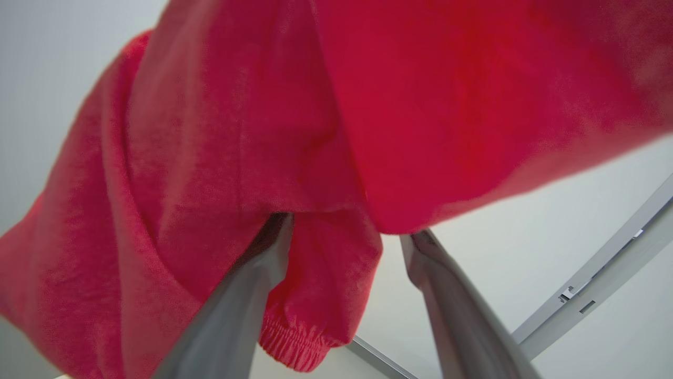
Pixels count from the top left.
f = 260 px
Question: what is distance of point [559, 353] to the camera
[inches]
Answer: 20.8

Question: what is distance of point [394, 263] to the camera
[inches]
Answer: 24.0

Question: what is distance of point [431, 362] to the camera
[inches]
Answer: 24.6

